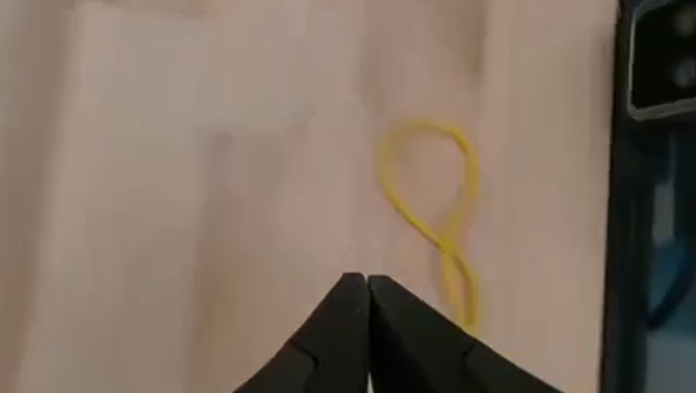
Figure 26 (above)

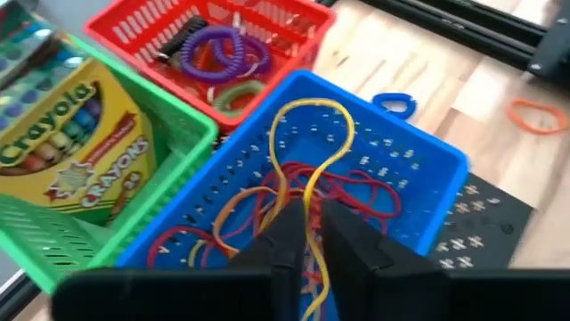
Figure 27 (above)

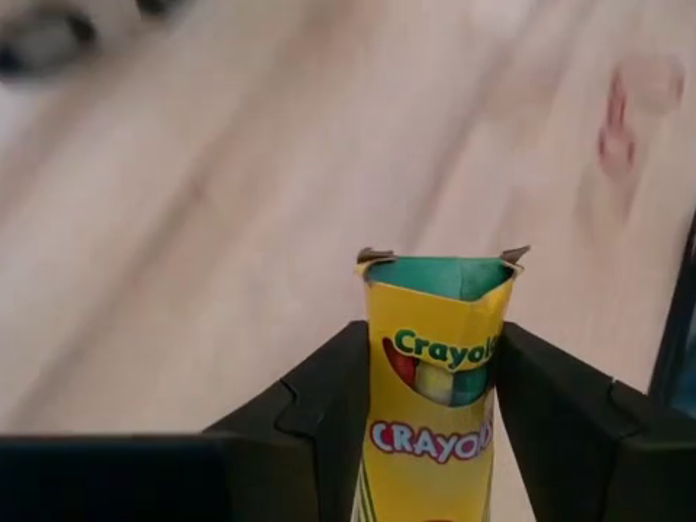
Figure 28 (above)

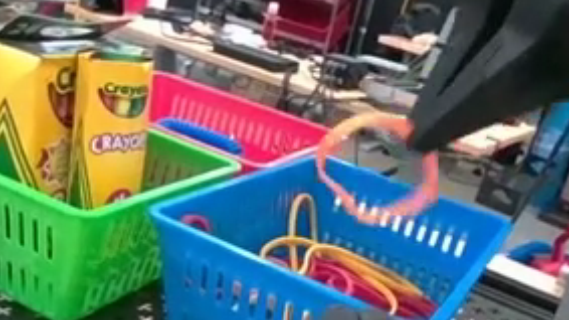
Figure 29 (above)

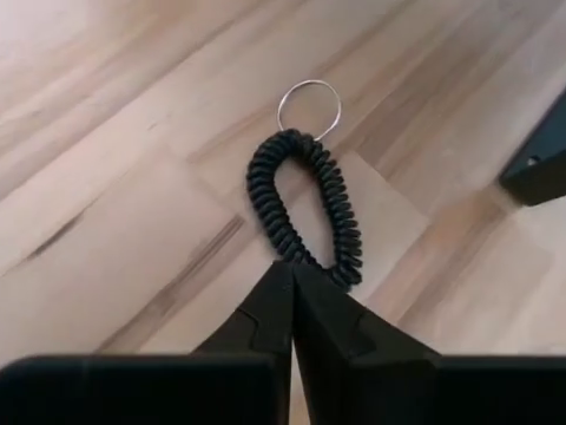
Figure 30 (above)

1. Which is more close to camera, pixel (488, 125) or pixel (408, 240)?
pixel (408, 240)
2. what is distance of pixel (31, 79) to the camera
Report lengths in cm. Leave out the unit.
13.5
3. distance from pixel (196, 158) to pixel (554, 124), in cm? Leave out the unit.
15.3
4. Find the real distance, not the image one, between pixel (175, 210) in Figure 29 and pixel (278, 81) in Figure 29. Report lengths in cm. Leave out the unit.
189.6
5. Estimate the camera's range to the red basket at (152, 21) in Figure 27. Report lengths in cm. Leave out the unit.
24.1
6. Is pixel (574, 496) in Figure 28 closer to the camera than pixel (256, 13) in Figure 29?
yes
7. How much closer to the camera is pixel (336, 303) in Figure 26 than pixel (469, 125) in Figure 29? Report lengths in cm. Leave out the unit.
16.9
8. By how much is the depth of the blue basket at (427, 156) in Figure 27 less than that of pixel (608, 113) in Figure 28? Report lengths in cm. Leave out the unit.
19.3
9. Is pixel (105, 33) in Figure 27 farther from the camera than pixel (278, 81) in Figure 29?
no
